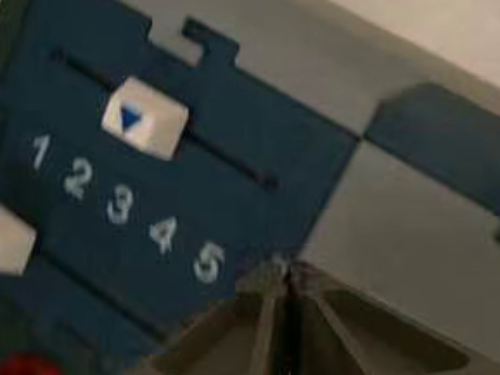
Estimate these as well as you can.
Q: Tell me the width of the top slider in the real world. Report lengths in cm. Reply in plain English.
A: 2.1 cm, roughly.
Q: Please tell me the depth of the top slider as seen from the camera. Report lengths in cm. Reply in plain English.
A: I'd estimate 18.9 cm.
